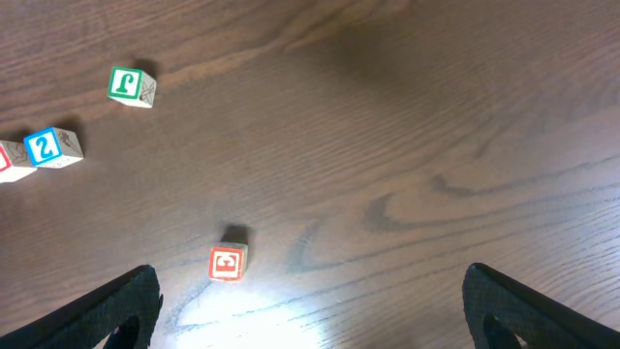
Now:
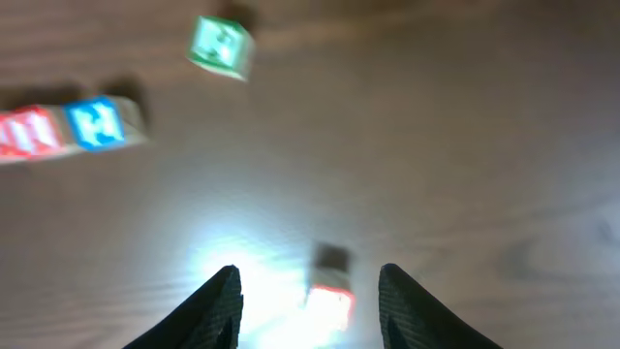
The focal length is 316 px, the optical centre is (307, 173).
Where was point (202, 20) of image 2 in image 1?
[115, 70]
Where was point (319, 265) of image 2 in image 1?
[222, 239]
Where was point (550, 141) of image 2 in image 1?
[381, 121]
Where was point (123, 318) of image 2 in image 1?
hidden
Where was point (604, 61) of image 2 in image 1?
[401, 64]
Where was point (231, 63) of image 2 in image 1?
[135, 94]
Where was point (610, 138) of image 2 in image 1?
[423, 114]
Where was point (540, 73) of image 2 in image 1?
[360, 76]
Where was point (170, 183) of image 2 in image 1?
[102, 190]
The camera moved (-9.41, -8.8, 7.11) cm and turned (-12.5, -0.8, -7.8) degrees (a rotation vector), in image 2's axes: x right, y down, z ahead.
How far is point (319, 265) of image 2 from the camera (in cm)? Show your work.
In image 1: (222, 239)
Lens distortion: small
Without the rotation = (222, 239) rotated by (12.5, 0.8, 7.8) degrees = (225, 158)
Shift in y = 158 - 265 = -107 px
Pixels from centre = 158 - 173 = -15 px
Depth = (focal length × move down - pixels from centre × move ahead) / shift = (316 × (-8.8) - (-15) × 7.11) / (-107) = (-2780.8 - (-106.65)) / (-107) = -2674.15 / (-107) = 25.0 cm
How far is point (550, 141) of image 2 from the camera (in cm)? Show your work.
In image 1: (381, 121)
Lens distortion: small
Without the rotation = (381, 121) rotated by (12.5, 0.8, 7.8) degrees = (402, 58)
Shift in x = 402 - 550 = -148 px
Pixels from centre = 402 - 307 = 95 px
Depth = (focal length × move right - pixels from centre × move ahead) / shift = (316 × (-9.41) - 95 × 7.11) / (-148) = (-2973.56 - 675.45) / (-148) = -3649.01 / (-148) = 24.7 cm
